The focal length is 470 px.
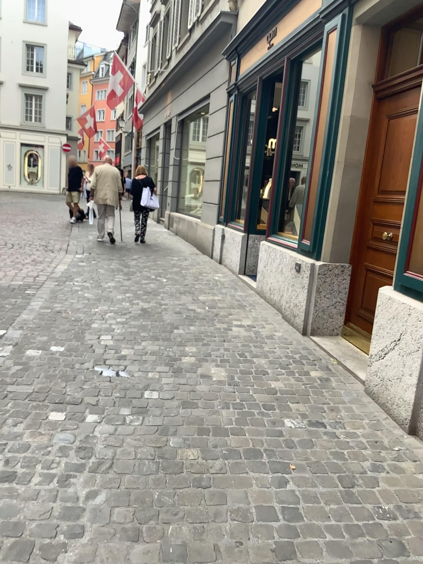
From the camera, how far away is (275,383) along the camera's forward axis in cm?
320

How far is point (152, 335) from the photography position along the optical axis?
3.95 metres

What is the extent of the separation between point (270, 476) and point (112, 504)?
2.37ft

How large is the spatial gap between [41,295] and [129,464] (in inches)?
121

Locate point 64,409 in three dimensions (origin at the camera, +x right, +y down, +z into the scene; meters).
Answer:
(-0.81, 0.74, 2.60)

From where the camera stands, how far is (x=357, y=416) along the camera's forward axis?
2.80 metres

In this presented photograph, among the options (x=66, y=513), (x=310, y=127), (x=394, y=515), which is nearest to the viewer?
(x=66, y=513)

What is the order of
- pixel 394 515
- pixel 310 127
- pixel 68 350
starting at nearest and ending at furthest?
pixel 394 515 → pixel 68 350 → pixel 310 127

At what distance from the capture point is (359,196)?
404 cm

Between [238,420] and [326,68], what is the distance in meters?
3.13

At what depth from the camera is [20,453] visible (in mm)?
2162

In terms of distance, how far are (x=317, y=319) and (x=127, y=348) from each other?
1.72 metres

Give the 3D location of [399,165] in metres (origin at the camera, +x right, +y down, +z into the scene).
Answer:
(1.43, -0.84, 3.57)

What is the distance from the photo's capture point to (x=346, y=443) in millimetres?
2500

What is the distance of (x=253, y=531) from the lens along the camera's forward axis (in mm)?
1835

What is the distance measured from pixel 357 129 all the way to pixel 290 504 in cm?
307

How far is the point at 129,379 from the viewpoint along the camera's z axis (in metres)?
3.08

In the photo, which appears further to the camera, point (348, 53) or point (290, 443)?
point (348, 53)

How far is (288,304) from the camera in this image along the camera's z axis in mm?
4691

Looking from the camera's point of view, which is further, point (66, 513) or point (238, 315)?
point (238, 315)

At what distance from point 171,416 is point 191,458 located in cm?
41

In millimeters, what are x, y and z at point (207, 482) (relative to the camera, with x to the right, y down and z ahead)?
(-16, 918, 2094)

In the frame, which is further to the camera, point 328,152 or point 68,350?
point 328,152
